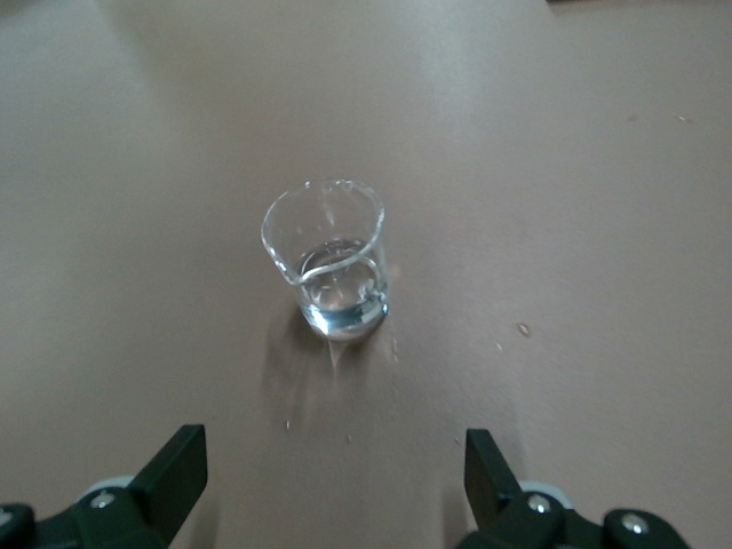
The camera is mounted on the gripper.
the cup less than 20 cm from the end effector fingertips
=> yes
